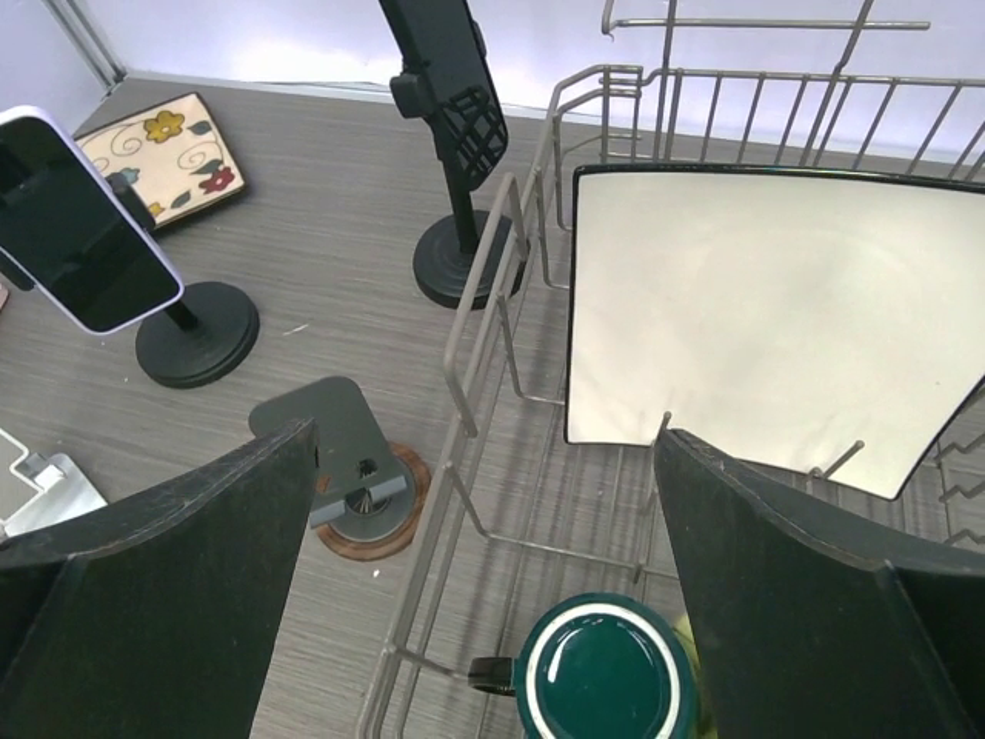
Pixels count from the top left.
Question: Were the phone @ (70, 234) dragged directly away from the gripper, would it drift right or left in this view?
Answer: left

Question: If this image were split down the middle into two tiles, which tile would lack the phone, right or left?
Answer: right

